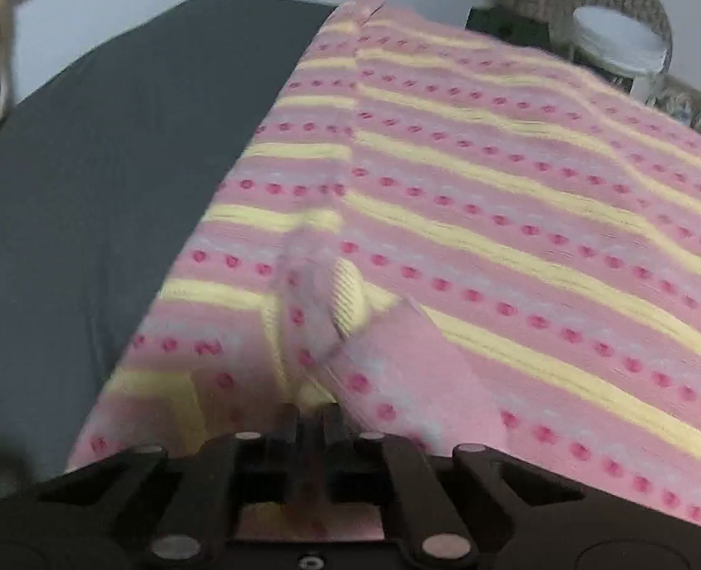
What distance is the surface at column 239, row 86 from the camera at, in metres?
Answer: 0.32 m
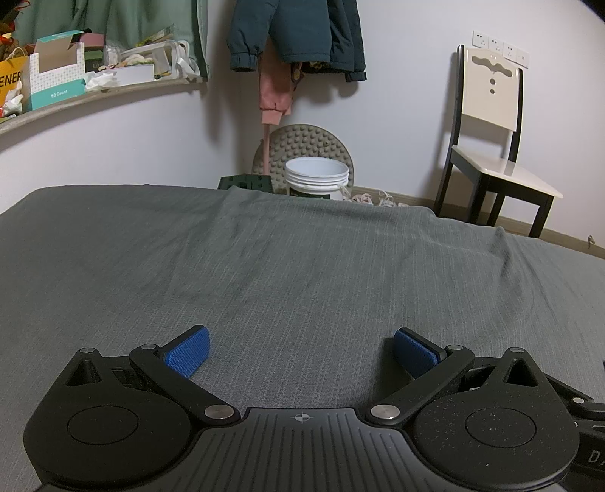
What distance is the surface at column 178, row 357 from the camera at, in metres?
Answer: 0.10 m
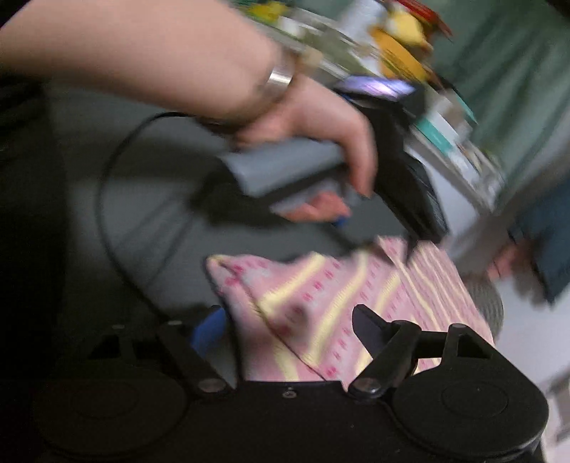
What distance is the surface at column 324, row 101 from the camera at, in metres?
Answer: 0.16 m
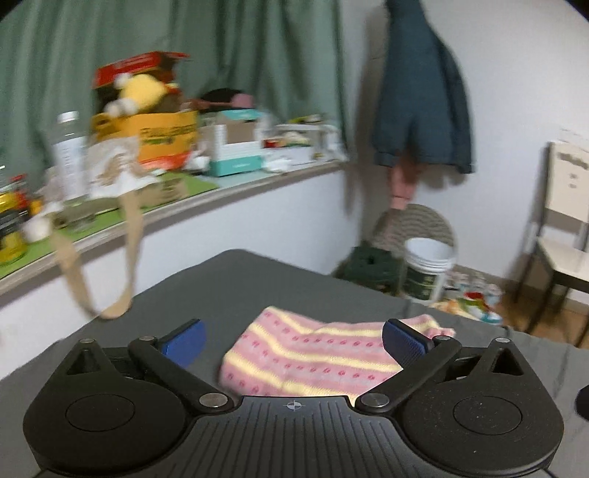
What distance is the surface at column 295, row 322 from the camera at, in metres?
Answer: 0.36 m
